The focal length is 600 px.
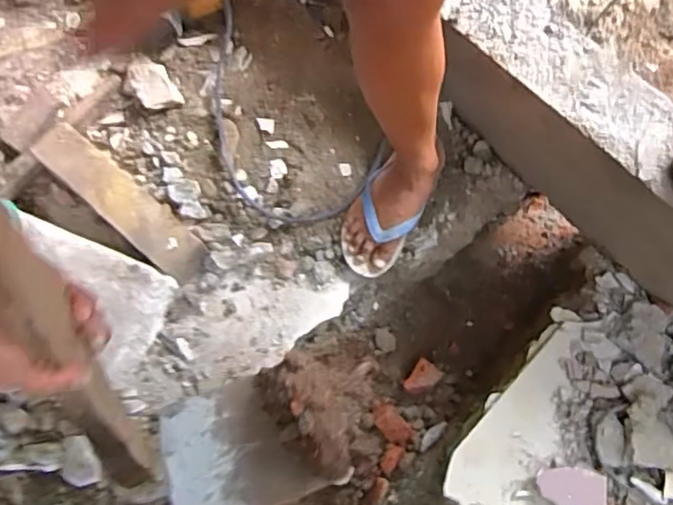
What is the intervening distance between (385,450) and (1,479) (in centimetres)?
57.5

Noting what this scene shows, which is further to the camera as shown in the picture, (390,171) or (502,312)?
(502,312)

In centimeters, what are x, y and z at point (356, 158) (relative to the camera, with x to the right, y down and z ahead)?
(3.6, -16.1, 104.5)

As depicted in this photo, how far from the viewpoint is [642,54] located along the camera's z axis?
4.528ft

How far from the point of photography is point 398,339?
1087mm

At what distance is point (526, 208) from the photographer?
1211 mm

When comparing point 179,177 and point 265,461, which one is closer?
point 265,461

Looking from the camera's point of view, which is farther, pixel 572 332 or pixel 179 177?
pixel 179 177

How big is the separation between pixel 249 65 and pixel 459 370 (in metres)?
0.671

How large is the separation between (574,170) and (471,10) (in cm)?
28.5

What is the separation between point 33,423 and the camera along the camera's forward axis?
3.160ft

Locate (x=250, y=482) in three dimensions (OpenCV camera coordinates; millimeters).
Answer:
(-110, 301, 790)

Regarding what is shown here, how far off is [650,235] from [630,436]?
30.2 centimetres

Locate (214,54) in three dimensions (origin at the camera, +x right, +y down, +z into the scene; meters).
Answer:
(-0.220, -0.363, 1.164)

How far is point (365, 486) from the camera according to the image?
1.023 m

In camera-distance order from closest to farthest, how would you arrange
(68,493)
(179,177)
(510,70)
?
(510,70), (68,493), (179,177)

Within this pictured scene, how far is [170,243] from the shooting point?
977 mm

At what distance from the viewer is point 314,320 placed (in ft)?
3.242

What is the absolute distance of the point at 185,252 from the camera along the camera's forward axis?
99.0cm

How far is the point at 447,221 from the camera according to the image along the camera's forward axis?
3.439 feet

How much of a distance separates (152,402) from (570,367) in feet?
2.163

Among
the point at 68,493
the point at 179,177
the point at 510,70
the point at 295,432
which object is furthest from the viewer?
the point at 179,177

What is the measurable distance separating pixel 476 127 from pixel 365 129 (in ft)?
0.650
